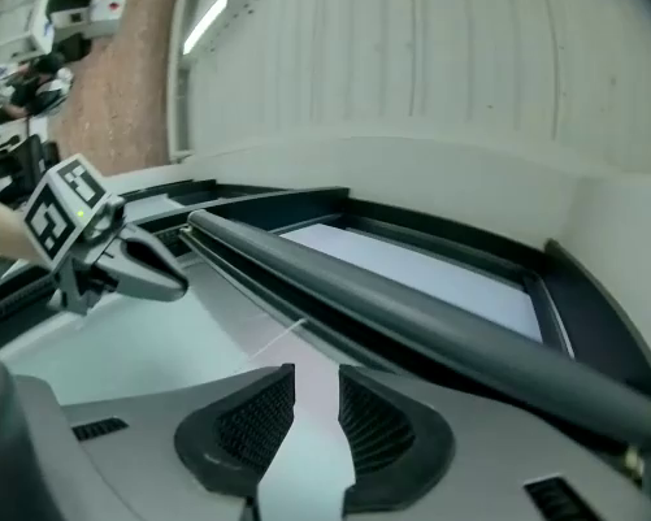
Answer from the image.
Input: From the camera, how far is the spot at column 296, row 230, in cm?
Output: 76.3 centimetres
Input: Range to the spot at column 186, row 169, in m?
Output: 2.452 metres
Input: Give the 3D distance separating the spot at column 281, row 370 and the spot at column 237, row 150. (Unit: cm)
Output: 205.2 centimetres
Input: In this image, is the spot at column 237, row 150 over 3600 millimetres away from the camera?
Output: nope
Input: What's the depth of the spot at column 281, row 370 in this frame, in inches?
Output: 3.6 inches
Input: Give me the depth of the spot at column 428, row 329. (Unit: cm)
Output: 13.6 centimetres
